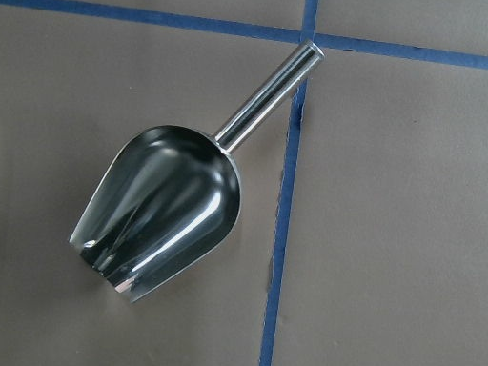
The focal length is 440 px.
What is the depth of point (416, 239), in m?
0.366
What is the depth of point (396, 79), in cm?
35.6
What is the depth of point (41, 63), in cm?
34.6
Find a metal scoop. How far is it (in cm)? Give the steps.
Location: (164, 204)
Edge pixels: (96, 270), (317, 48)
Apparent size = √((317 - 96)² + (270 - 48)²) = 313 px
Physical size ≈ 23.5 cm
Depth = focal length × physical size / apparent size = 440 × 23.5 / 313 = 33.0 cm
